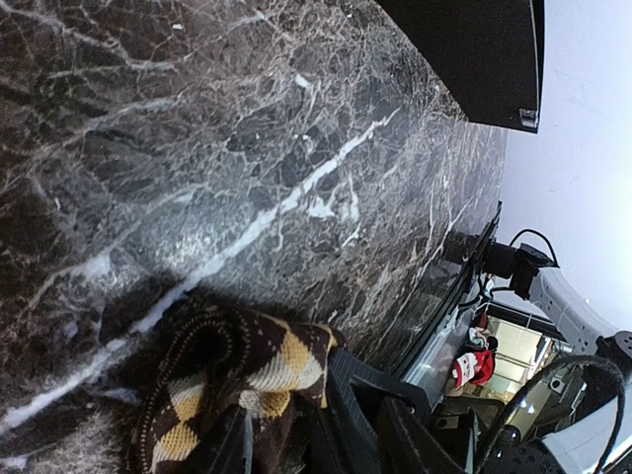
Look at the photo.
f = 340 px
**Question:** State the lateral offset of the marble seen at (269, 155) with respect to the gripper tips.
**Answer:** 0.6 inches to the left

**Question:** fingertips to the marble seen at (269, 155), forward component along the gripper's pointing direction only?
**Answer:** around 2.2 inches

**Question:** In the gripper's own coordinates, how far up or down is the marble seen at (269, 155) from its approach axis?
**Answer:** 2.6 inches up

